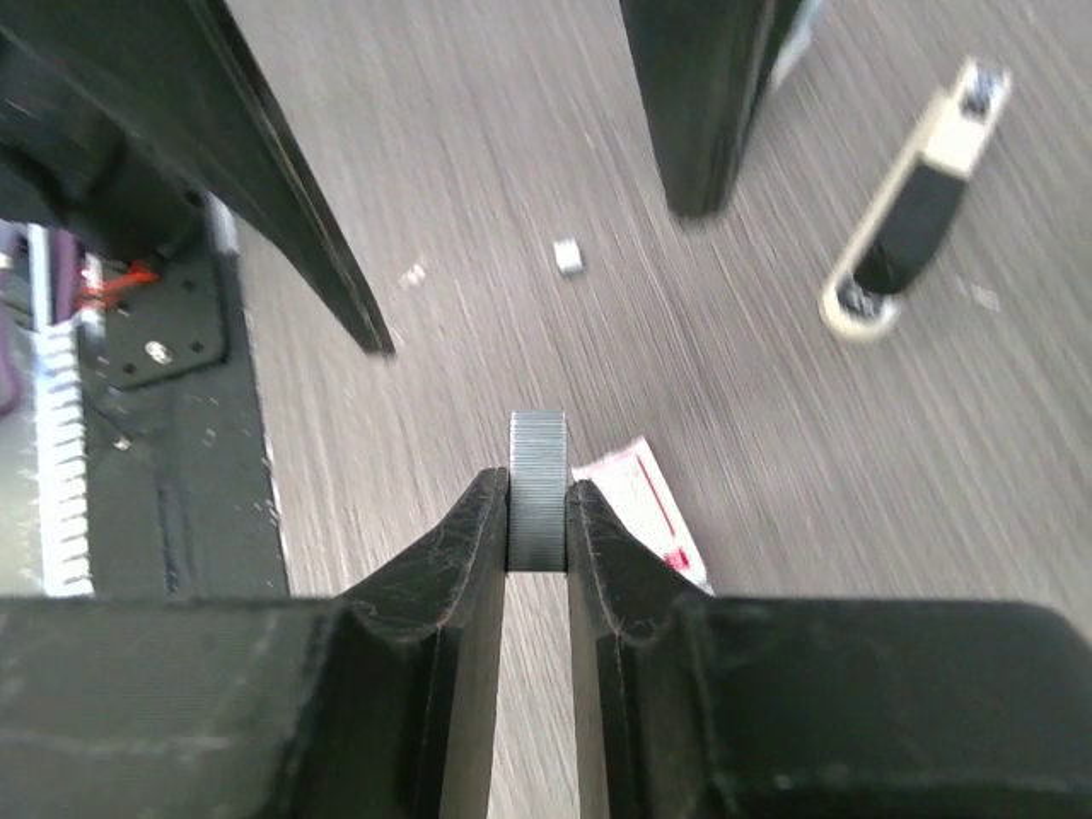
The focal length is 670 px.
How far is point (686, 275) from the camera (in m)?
0.35
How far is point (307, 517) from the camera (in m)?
0.34
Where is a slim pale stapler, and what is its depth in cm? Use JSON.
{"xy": [905, 212], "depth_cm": 28.5}
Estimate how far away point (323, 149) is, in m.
0.40
